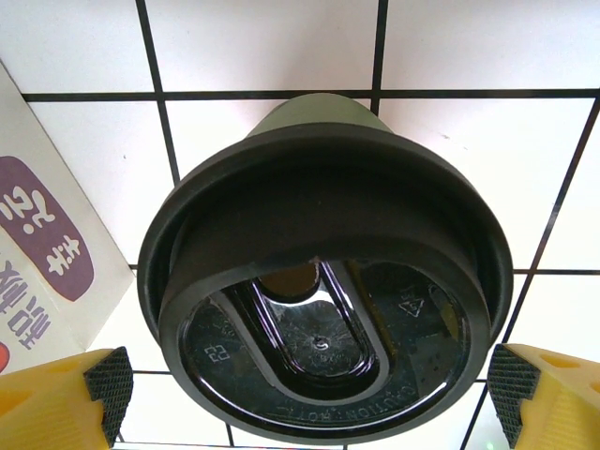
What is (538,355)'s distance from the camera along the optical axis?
79mm

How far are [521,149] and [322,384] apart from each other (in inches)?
6.11

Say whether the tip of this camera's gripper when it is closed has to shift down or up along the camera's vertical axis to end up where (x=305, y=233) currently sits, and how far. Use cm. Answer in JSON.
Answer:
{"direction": "up", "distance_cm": 3.4}

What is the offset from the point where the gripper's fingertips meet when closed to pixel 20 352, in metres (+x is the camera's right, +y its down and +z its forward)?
(-0.114, 0.015, 0.054)

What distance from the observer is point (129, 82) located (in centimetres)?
16.9

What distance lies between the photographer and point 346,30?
15.4cm

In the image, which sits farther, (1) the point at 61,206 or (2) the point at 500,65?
(1) the point at 61,206

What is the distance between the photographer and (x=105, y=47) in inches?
6.34

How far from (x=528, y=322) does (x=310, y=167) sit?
0.750 ft

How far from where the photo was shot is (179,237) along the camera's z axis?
0.267 feet

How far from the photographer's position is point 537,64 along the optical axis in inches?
6.20

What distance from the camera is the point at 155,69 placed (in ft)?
0.54

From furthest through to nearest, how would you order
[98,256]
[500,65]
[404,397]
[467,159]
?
[98,256] → [467,159] → [500,65] → [404,397]

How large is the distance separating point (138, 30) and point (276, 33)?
5.9cm

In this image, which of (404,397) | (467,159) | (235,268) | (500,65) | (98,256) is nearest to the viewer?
(235,268)

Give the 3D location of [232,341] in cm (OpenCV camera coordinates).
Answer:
(-1.4, 2.4, 8.0)

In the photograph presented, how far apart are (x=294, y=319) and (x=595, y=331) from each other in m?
0.26

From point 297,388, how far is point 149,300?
4.0 cm

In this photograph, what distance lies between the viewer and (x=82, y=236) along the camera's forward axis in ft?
0.63

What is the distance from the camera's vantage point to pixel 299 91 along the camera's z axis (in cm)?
16.7

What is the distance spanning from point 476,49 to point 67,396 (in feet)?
0.60

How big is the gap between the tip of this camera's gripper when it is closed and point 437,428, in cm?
27.1

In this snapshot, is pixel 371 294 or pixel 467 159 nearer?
pixel 371 294

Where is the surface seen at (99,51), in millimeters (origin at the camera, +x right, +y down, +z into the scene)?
(-88, -78, 162)

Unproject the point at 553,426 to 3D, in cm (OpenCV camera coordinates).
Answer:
(4.8, 3.7, 7.0)

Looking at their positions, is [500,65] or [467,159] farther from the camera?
[467,159]

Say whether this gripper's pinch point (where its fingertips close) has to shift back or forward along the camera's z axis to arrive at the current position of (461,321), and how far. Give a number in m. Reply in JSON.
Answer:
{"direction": "back", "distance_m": 0.021}
